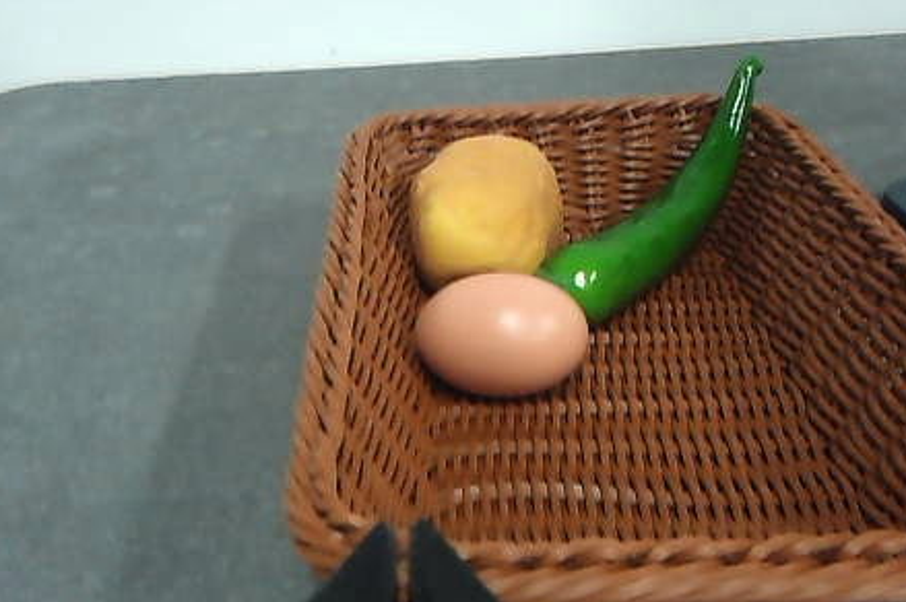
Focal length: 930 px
what's the real distance the glossy green pepper located at column 667, row 217 to the basket located at column 801, row 450
Give it in centimeters. 11.5
I'm curious how wide the smooth matt egg located at column 504, row 335 is. Give it in centimeters. 5.9
